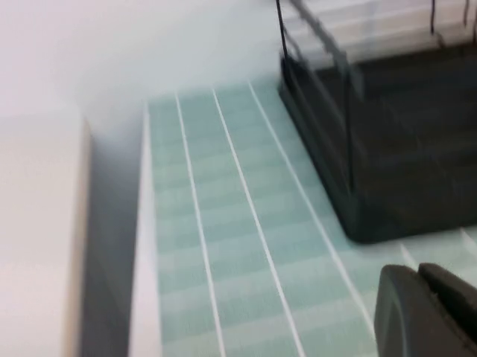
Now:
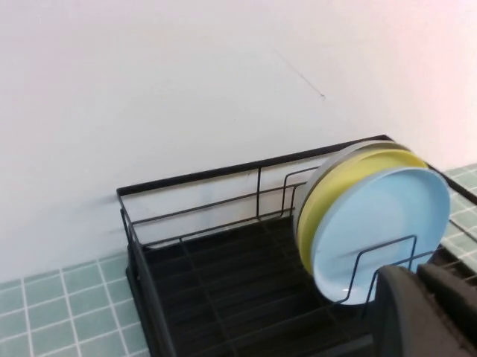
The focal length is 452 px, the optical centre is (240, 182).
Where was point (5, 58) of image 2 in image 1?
out of view
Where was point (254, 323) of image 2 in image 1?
[427, 123]
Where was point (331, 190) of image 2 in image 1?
out of view
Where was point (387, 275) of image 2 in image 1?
on the gripper
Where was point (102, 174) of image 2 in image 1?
out of view
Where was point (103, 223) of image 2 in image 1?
[255, 38]
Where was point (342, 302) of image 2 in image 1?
out of view
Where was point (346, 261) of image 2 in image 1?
out of view
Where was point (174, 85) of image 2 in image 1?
out of view
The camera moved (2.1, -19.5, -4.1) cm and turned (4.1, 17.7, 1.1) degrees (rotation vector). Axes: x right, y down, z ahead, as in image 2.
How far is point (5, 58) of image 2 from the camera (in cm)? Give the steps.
Match in image 1: out of view, so can't triangulate
Depth: about 45.3 cm
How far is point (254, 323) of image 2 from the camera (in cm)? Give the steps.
Match in image 1: (427, 123)
Lens distortion: small
Without the rotation = (427, 123) rotated by (-4.1, -17.7, -1.1) degrees = (276, 157)
Parallax in y = 157 - 323 = -166 px
Pixels from centre = 157 - 182 = -25 px
Depth = (focal length * move down - pixels from centre * move ahead) / parallax = (452 * (-19.5) - (-25) * (-4.1)) / (-166) = (-8814 - 102.5) / (-166) = -8916.5 / (-166) = 53.7 cm
